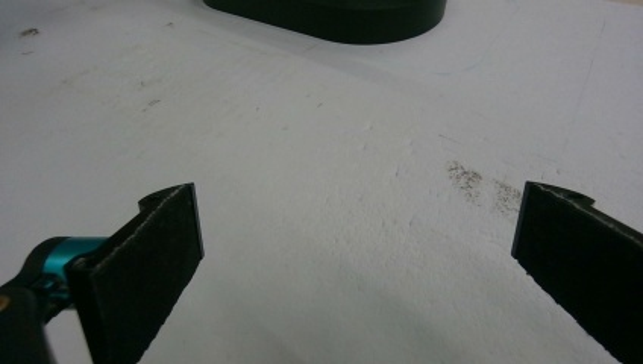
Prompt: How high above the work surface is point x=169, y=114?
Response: approx. 0.0 inches

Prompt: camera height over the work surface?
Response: approx. 5.5 inches

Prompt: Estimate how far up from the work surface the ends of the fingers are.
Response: approx. 2.0 inches

